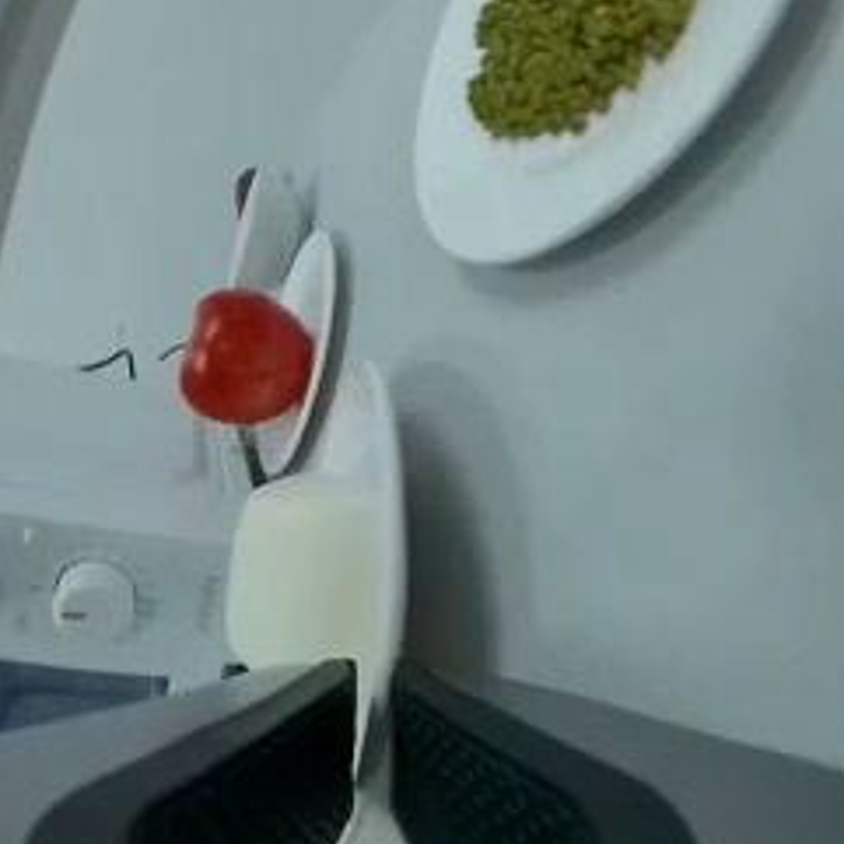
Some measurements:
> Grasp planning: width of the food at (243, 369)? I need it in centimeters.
7.0 cm.
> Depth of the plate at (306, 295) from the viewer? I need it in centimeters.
33.1 cm.
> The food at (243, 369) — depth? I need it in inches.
11.2 in.
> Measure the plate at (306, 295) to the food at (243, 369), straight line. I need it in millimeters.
74 mm.
